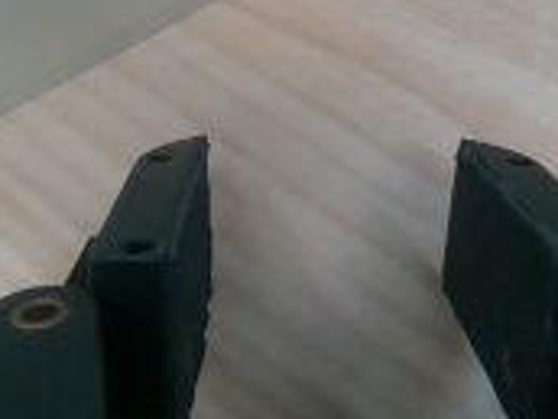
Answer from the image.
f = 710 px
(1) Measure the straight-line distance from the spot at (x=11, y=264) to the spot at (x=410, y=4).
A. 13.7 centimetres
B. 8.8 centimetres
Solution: B
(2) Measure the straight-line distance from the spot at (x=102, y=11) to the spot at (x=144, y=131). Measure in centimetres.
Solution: 2.1 centimetres.
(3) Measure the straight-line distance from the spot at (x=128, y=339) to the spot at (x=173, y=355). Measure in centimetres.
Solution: 0.5 centimetres.
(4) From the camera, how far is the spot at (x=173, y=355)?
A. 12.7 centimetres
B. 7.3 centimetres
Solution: B
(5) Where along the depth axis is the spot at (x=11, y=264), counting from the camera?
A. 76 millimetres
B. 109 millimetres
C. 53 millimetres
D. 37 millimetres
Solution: B
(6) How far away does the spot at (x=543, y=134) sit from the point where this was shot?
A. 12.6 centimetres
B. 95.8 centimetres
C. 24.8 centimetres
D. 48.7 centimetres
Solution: A
